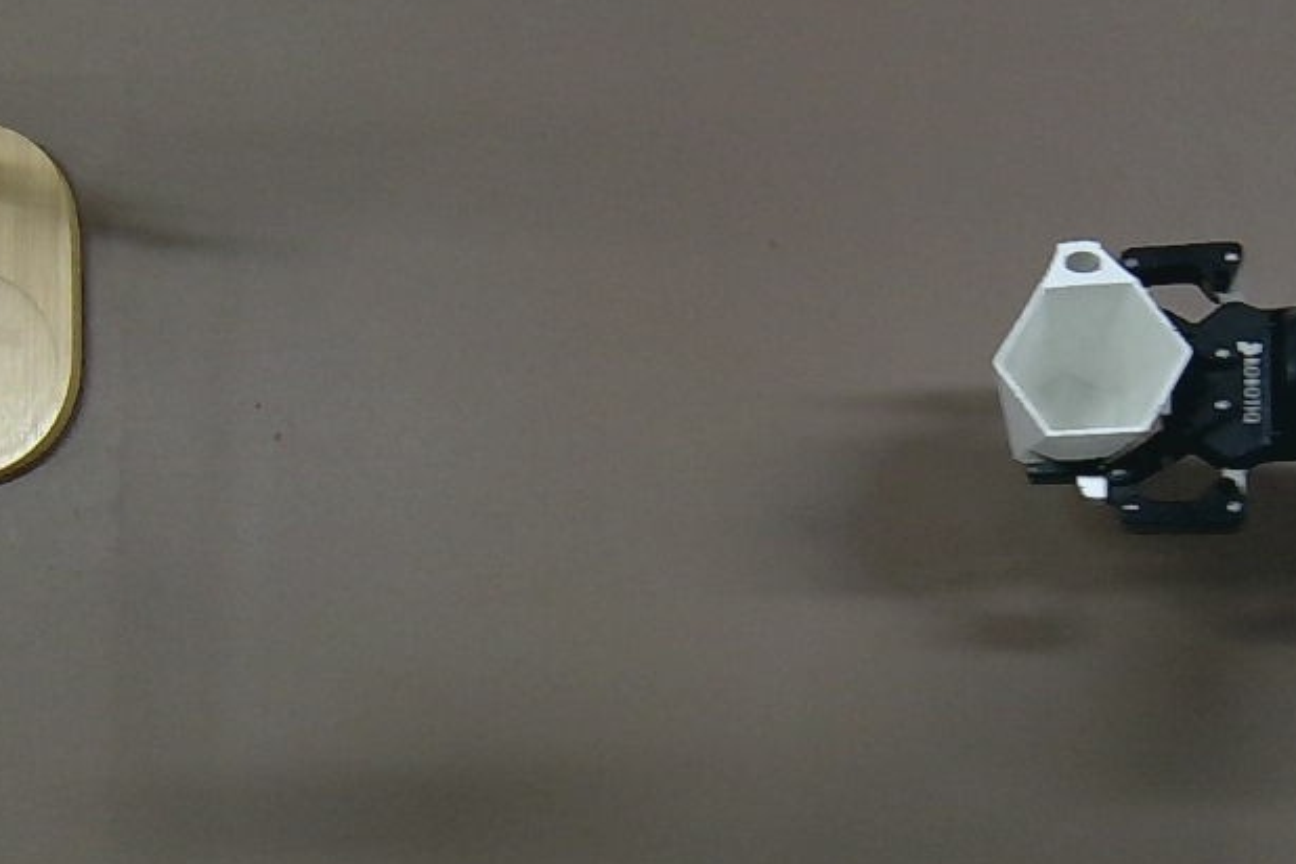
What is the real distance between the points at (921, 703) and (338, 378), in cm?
40.2
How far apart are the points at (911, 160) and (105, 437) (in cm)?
51.3
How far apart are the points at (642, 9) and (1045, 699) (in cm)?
48.9
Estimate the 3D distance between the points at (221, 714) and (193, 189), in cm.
32.1
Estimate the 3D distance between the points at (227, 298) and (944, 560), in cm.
46.2
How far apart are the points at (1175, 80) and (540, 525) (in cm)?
47.6
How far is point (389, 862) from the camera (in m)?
0.84
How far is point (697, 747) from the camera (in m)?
0.84
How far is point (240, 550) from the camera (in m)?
0.85
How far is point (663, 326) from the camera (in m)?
0.87
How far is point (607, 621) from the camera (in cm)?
85.0
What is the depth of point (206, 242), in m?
0.87
